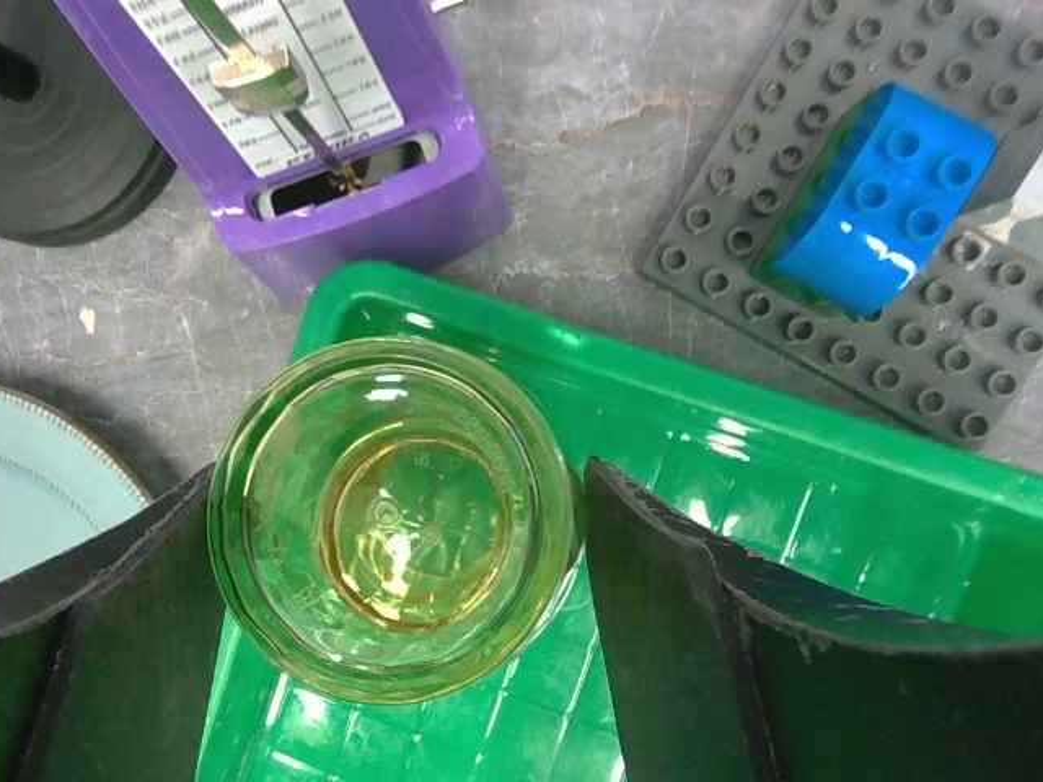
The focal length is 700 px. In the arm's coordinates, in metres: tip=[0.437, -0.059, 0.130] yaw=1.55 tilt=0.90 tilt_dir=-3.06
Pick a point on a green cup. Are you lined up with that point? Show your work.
Green cup: at (393, 528)
Spot straight below the gripper: (411, 483)
Gap right in the picture ≈ -0.001 m
Gap up in the picture ≈ -0.006 m
Picture right, in the arm's axes = (cos(yaw), sin(yaw)) = (cos(1.55), sin(1.55)) = (0.021, 1.000)
Picture up, in the arm's axes = (-sin(yaw), cos(yaw)) = (-1.000, 0.021)
Move = gap right · picture right + gap up · picture up = -0.001 · (0.021, 1.000) + (-0.006) · (-1.000, 0.021) = (0.006, -0.001) m
Target = tip + move = (0.437, -0.059) + (0.006, -0.001) = (0.443, -0.060) m
Distance to move = √(0.006² + (-0.001)²) = 0.006 m
Lined up (within 0.02 m)? 0.006 < 0.02, so yes
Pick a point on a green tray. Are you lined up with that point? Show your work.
Green tray: at (960, 538)
Spot straight below the gripper: (411, 483)
Gap right in the picture ≈ 0.176 m
Gap up in the picture ≈ -0.029 m
Picture right, in the arm's axes = (cos(yaw), sin(yaw)) = (cos(1.55), sin(1.55)) = (0.021, 1.000)
Picture up, in the arm's axes = (-sin(yaw), cos(yaw)) = (-1.000, 0.021)
Move = gap right · picture right + gap up · picture up = 0.176 · (0.021, 1.000) + (-0.029) · (-1.000, 0.021) = (0.033, 0.175) m
Target = tip + move = (0.437, -0.059) + (0.033, 0.175) = (0.470, 0.116) m
Distance to move = √(0.033² + 0.175²) = 0.178 m
Lined up (within 0.02 m)? 0.178 ≥ 0.02, so no
